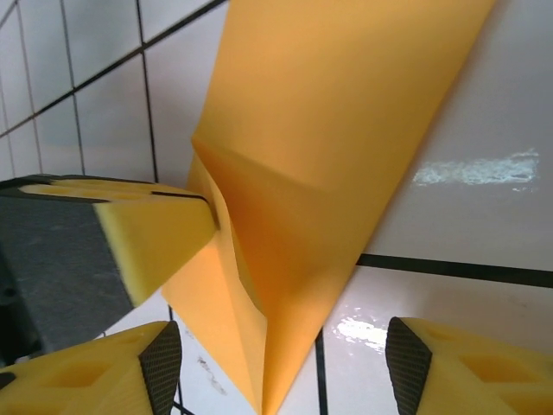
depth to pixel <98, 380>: 62 millimetres
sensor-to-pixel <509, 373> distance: 66 millimetres
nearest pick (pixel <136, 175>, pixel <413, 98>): Pixel <413, 98>
